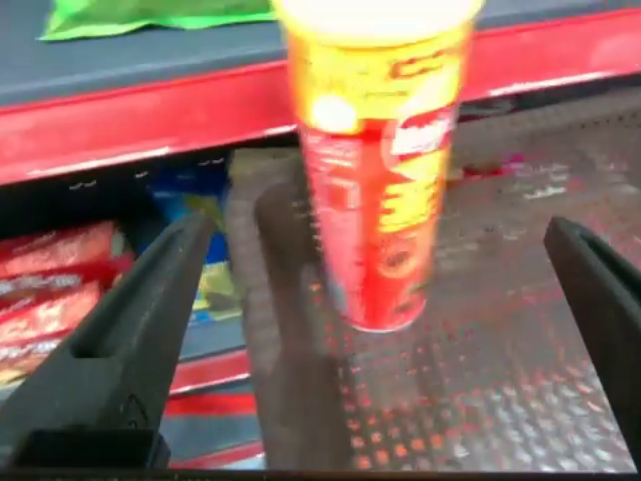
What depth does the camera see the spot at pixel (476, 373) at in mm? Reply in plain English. The spot at pixel (476, 373) has a depth from the camera of 285 millimeters.
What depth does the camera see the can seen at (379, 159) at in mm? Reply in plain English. The can seen at (379, 159) has a depth from the camera of 171 millimeters.
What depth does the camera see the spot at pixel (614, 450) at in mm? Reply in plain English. The spot at pixel (614, 450) has a depth from the camera of 251 millimeters.
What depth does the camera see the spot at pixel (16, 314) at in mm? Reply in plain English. The spot at pixel (16, 314) has a depth from the camera of 509 millimeters.
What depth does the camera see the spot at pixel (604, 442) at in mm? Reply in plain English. The spot at pixel (604, 442) has a depth from the camera of 254 millimeters.
